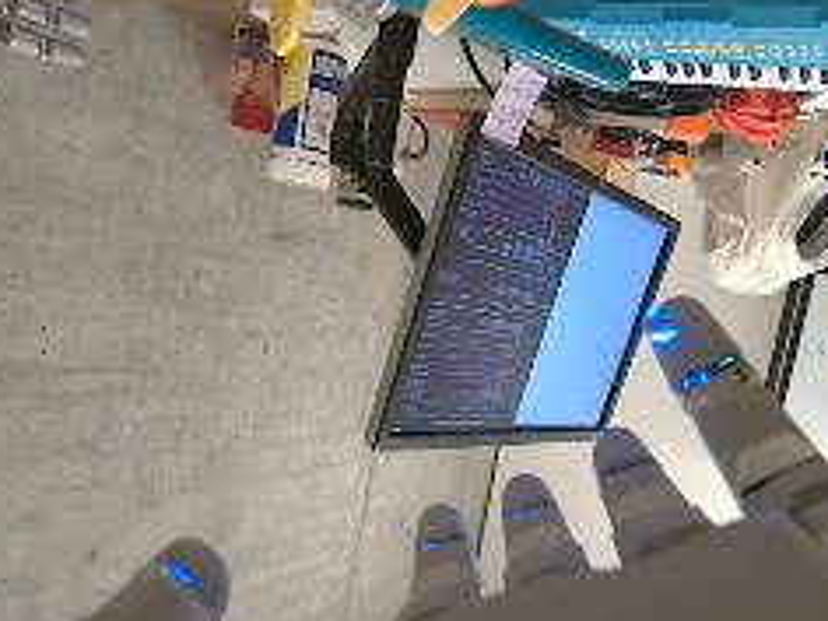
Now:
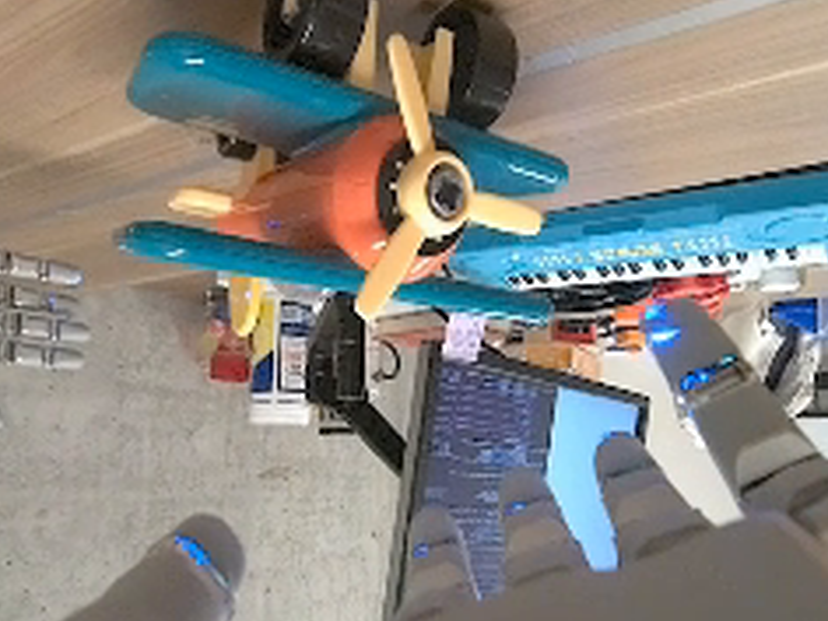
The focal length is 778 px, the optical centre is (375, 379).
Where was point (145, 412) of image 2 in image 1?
[160, 147]
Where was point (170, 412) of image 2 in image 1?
[186, 151]
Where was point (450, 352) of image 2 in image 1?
[490, 131]
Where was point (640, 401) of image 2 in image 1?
[670, 225]
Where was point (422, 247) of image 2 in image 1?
out of view
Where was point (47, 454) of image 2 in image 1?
[56, 172]
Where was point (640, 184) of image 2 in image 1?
out of view
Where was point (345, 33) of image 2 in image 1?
out of view
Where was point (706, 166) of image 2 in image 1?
out of view
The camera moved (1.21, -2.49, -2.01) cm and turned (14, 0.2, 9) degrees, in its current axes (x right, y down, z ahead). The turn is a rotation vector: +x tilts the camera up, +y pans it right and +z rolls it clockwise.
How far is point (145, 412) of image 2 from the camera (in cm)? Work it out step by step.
Match in image 1: (160, 147)
Lens distortion: small, but non-square pixels can throw off triangulation
Estimated depth ~ 137.8 cm
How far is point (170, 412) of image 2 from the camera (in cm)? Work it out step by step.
Match in image 1: (186, 151)
Lens distortion: small, but non-square pixels can throw off triangulation
Estimated depth ~ 141.9 cm
